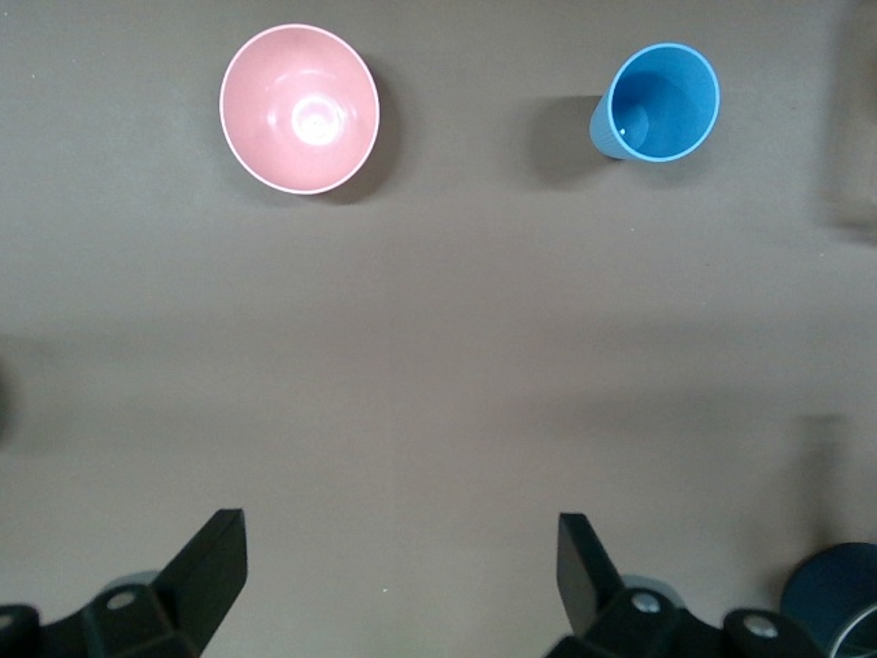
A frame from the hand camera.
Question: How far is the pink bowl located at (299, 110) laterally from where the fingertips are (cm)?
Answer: 11.8 centimeters left

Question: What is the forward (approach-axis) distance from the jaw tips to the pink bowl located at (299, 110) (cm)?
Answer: 35.6 centimeters

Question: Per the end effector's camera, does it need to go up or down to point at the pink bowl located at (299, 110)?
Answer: up

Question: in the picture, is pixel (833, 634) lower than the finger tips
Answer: yes

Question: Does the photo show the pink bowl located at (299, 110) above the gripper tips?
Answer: yes

